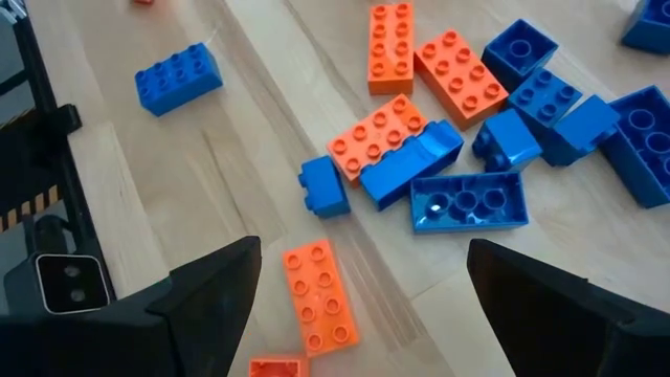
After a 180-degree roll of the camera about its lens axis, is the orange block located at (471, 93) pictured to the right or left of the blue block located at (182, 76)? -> left
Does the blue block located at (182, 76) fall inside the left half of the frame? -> yes
